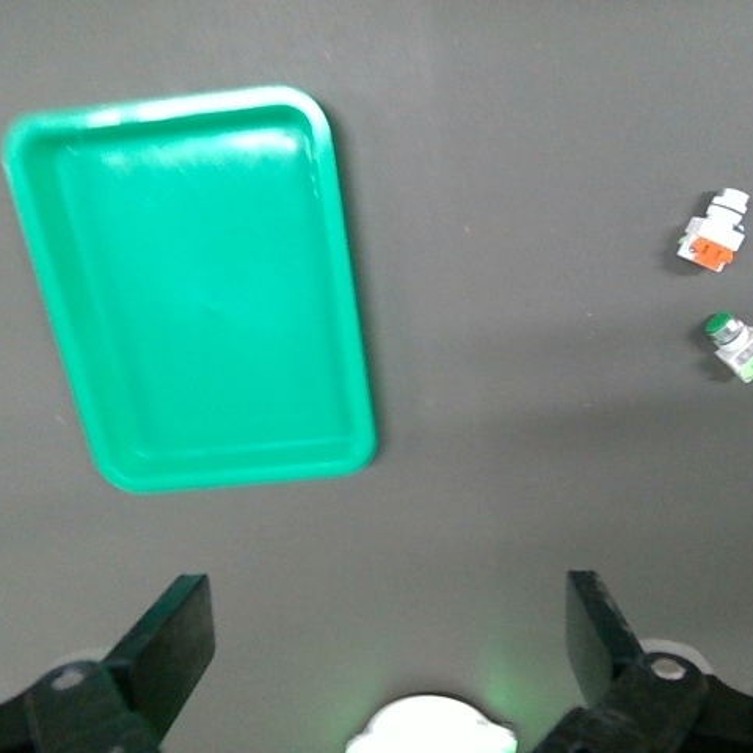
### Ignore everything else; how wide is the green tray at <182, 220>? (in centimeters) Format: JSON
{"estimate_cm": 26.4}

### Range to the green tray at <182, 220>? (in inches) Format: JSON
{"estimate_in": 20.5}

